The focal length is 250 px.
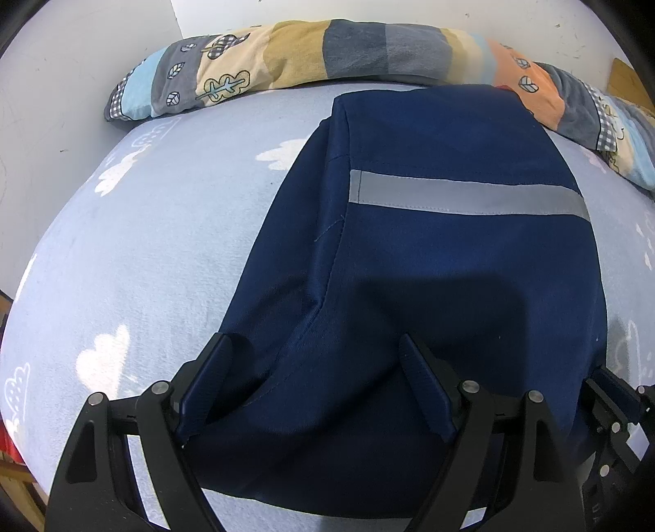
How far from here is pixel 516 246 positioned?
113 millimetres

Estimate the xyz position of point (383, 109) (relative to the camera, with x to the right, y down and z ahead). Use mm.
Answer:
(56, -129, 170)

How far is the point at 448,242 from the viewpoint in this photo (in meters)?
0.124

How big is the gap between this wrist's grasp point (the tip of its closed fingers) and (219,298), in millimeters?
74

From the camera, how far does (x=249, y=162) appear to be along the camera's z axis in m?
0.253

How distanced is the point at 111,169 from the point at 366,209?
51.8 cm

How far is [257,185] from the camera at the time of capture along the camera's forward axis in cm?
22.5

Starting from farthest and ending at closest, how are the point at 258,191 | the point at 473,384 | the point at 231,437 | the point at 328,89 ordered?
the point at 328,89
the point at 258,191
the point at 231,437
the point at 473,384

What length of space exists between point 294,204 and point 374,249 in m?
0.057

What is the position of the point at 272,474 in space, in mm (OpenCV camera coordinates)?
(-19, 93, 86)

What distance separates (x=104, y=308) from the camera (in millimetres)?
175

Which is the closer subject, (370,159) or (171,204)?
(370,159)

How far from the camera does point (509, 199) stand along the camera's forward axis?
127mm

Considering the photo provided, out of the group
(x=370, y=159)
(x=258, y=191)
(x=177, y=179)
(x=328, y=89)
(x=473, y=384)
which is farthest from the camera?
(x=328, y=89)

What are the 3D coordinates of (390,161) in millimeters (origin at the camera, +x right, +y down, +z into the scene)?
(49, -69, 148)

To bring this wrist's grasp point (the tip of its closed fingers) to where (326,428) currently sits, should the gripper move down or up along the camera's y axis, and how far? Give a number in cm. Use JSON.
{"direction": "down", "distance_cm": 3.5}

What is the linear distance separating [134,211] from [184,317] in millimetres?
186

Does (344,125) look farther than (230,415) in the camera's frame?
Yes

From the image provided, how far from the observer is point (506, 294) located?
105mm

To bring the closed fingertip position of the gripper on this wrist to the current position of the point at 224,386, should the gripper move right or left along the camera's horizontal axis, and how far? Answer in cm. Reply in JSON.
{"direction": "left", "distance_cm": 4.2}

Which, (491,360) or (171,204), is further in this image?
(171,204)

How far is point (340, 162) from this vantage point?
0.487 feet

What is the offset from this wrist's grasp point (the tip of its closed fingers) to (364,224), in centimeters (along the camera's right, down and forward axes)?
(2.7, -5.8, 0.2)

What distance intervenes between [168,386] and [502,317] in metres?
0.150

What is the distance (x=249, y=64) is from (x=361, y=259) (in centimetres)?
45.1

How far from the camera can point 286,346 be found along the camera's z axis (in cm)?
10.9

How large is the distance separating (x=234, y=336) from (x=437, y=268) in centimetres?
10.8
